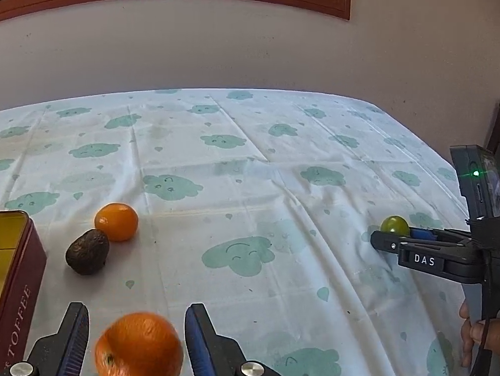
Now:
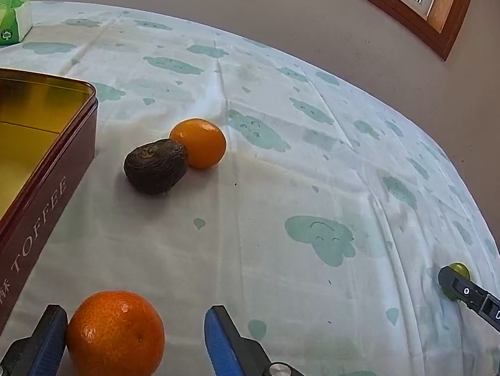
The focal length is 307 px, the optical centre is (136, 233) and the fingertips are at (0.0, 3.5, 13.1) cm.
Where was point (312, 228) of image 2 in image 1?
[228, 252]
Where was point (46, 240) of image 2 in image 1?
[28, 330]
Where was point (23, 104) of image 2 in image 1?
out of view
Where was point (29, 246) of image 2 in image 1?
[16, 338]
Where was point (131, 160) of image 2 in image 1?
[68, 255]
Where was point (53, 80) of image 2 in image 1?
out of view
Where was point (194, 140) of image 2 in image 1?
[111, 223]
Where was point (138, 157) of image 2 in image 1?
[72, 251]
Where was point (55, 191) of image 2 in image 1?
[22, 296]
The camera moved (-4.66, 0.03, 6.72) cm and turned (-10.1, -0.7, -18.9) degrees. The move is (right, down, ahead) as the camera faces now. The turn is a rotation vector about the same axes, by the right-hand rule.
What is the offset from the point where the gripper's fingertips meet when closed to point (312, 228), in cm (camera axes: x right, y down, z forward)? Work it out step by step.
Match in image 1: (228, 252)
Lens distortion: too large to triangulate
Depth ≈ 19.9 cm
Right of the camera ≈ 12.9 cm
Down from the camera ≈ -0.4 cm
From the fingertips = (right, down, depth) - fingertips = (12.9, -0.4, 19.9) - (0.0, 3.5, 13.1) = (12.9, -3.9, 6.8) cm
Between the fingers? no
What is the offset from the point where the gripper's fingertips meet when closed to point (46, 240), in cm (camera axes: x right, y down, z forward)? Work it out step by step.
Match in image 1: (28, 330)
Lens distortion: too large to triangulate
Depth ≈ 16.0 cm
Right of the camera ≈ -4.9 cm
Down from the camera ≈ 0.4 cm
From the fingertips = (right, down, depth) - fingertips = (-4.9, 0.4, 16.0) - (0.0, 3.5, 13.1) = (-4.9, -3.1, 2.9) cm
Between the fingers? no
